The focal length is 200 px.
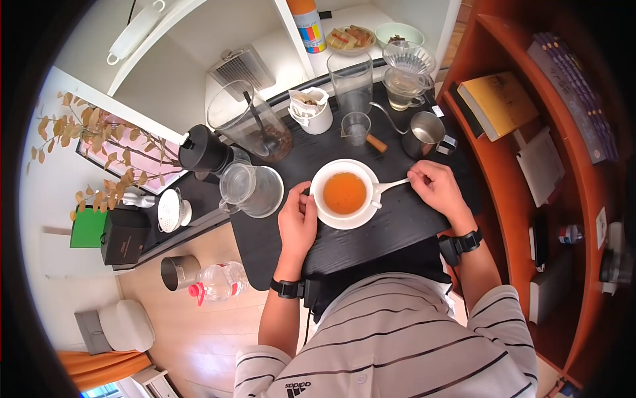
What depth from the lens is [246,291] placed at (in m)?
1.100

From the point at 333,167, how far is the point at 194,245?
1470 millimetres

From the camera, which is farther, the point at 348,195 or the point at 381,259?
the point at 381,259

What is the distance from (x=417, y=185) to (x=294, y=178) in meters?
0.271

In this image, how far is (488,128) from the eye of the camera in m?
0.381

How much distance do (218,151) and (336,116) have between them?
0.280m

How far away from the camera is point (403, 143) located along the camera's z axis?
0.412 meters

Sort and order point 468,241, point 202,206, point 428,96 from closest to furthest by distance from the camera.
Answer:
point 468,241
point 428,96
point 202,206

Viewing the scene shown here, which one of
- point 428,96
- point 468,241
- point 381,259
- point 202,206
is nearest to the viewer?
point 468,241

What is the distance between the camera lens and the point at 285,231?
0.382 metres

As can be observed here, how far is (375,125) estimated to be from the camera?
17.35 inches

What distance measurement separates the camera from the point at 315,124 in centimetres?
44.5

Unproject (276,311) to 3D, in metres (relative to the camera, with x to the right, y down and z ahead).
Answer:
(-0.106, 0.210, 0.356)

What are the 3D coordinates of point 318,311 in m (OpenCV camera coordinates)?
(-0.033, 0.302, 0.528)

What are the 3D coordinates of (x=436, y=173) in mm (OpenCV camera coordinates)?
(197, -60, 338)

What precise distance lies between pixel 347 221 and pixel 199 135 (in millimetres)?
341

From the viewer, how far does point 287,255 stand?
0.382 meters

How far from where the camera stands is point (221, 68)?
1.125 feet

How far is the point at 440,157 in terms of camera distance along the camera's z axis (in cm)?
63.7

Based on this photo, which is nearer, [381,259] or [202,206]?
[381,259]

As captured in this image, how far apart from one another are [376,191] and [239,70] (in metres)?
0.431

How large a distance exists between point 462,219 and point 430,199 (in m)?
0.079
